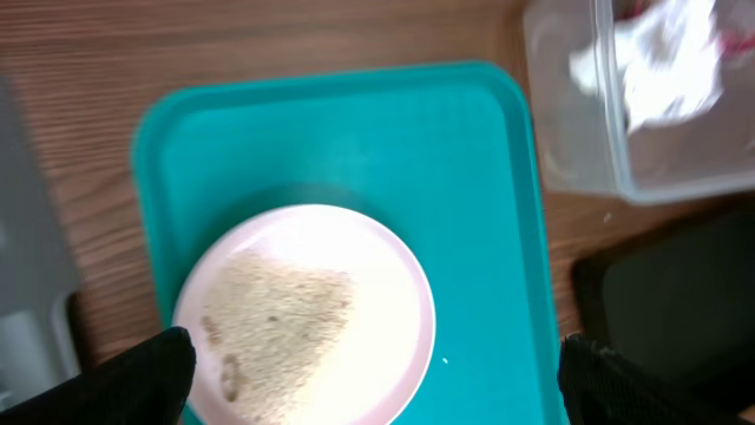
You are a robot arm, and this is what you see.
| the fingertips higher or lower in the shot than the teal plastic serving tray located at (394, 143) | Lower. |
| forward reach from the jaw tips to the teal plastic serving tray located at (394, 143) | 22.9 centimeters. |
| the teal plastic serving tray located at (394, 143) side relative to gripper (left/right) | Right. |
